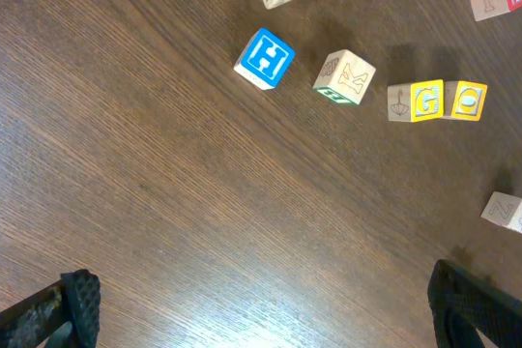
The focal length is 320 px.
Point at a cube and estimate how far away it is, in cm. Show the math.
Pixel: (266, 58)
Edges: (247, 47), (284, 73)
Size in pixels = √((284 - 247)² + (73 - 47)²) = 45 px
Physical size ≈ 3.1 cm
Depth = focal length · physical size / size in pixels = 320 · 3.1 / 45 = 22.0 cm
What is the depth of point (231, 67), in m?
0.24
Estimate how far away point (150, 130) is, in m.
0.24
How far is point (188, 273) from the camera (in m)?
0.27
